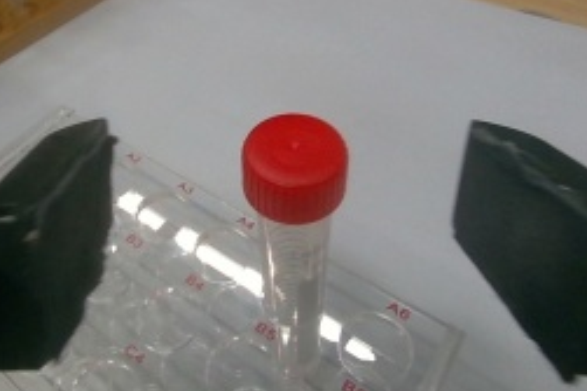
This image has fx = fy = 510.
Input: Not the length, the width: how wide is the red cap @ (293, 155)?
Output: Maybe 1.9 cm.
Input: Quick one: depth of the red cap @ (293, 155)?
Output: About 9.7 cm from the camera.
